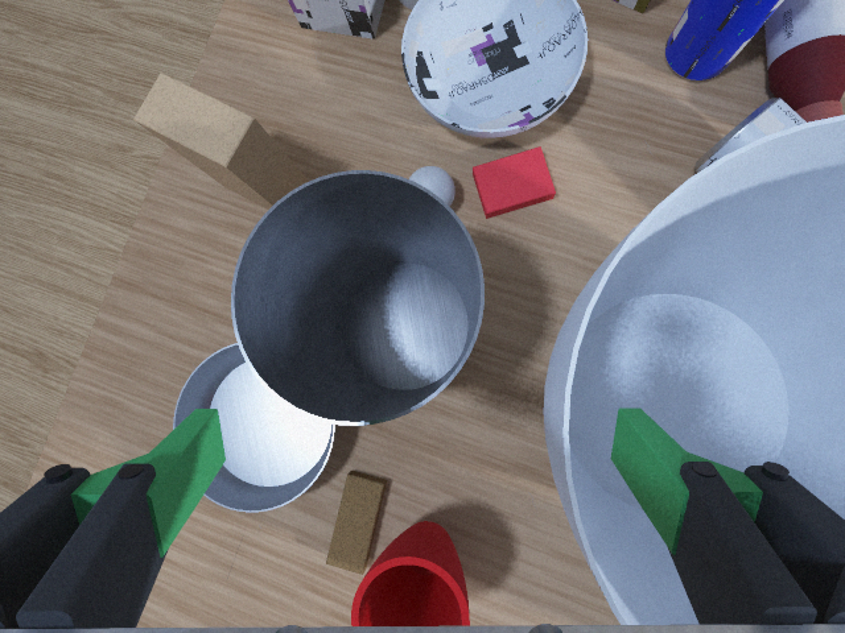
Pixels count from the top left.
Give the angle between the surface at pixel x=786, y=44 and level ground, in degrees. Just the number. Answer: 66
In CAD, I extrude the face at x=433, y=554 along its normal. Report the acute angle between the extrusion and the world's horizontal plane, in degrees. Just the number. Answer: 3
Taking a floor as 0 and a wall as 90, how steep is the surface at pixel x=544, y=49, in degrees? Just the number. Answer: 29
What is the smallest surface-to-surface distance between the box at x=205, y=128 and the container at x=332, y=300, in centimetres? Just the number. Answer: 7.4
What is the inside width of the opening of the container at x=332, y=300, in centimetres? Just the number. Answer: 11.8
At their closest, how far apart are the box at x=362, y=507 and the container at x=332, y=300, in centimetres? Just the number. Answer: 7.0
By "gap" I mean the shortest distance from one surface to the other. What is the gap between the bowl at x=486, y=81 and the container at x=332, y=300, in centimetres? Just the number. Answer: 10.1
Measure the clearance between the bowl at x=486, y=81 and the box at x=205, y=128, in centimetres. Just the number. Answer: 10.9
